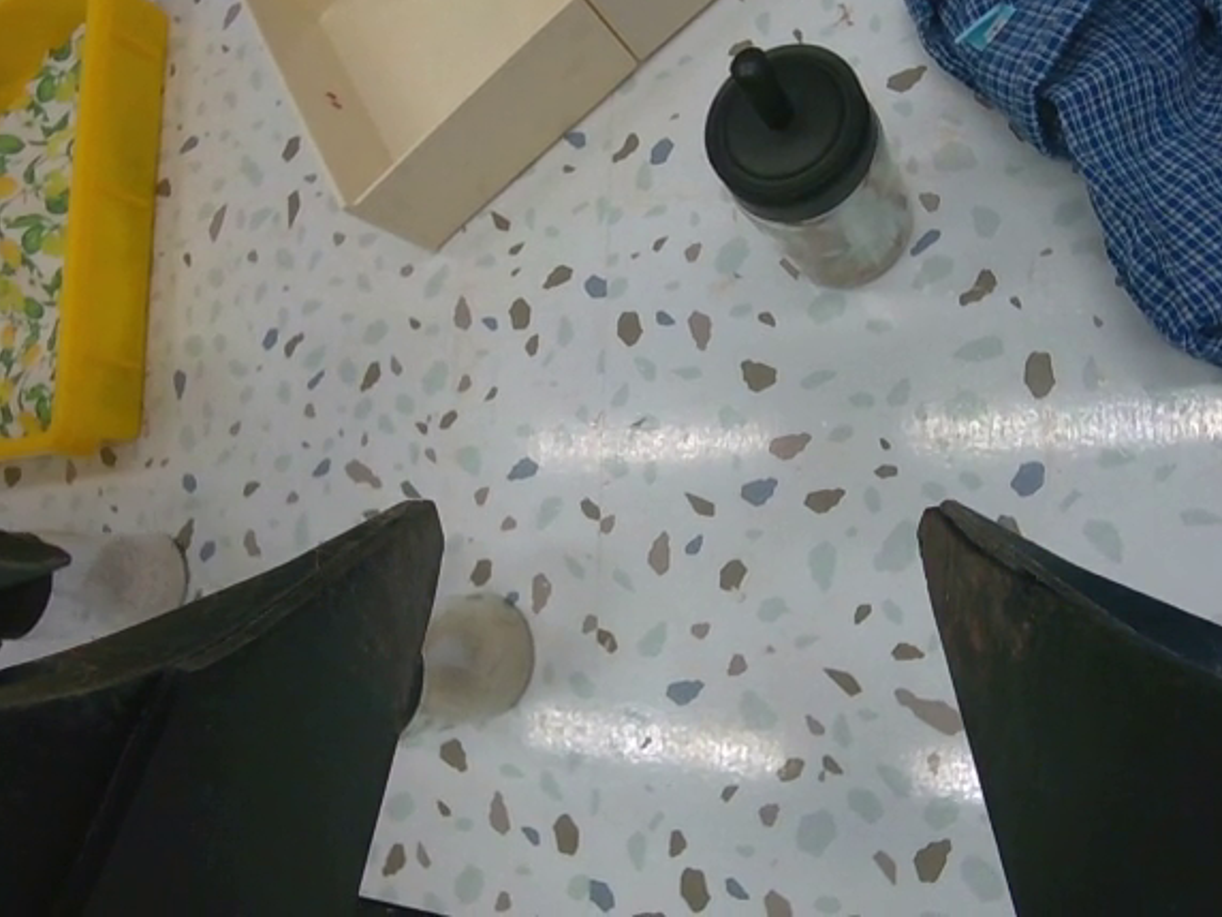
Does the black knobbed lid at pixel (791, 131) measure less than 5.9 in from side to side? yep
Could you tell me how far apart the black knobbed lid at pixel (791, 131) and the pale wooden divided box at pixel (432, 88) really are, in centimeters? Best guess: 31.3 cm.
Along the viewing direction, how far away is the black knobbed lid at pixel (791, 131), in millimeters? Depth: 308 mm.
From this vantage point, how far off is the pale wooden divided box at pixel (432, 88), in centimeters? It's 52.8 cm away.
